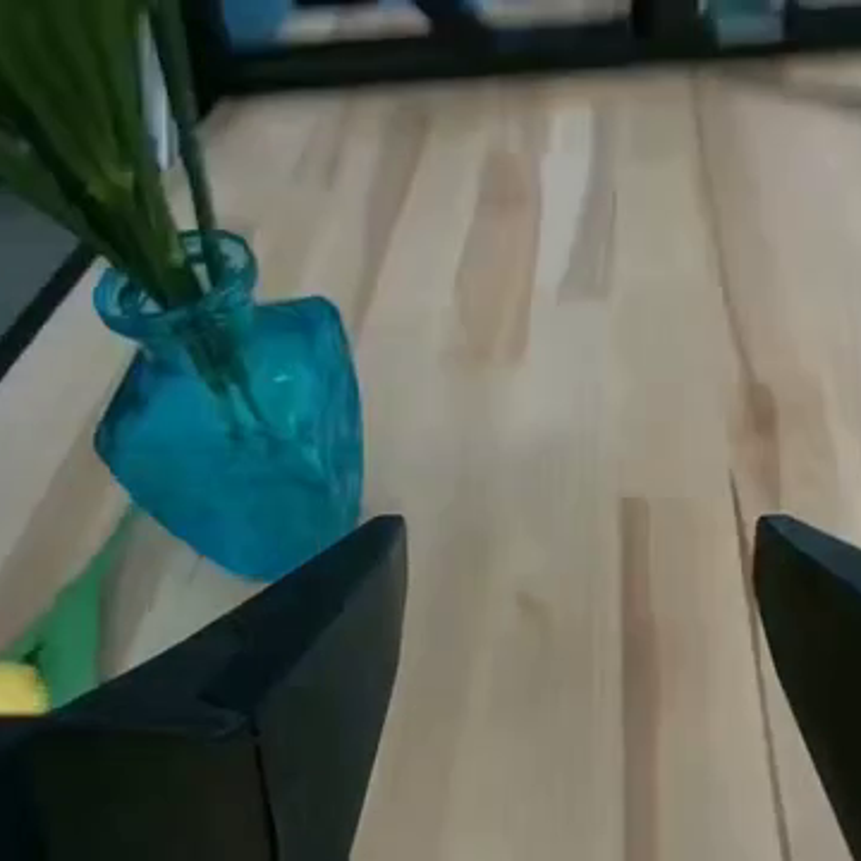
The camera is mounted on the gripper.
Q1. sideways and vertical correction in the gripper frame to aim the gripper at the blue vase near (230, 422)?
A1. To line the gripper up with the blue vase near (230, 422) in its own frame, it should move 4.0 in left and 1.1 in down.

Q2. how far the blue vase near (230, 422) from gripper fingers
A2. The gap from the gripper tips to the blue vase near (230, 422) is around 6.6 in.

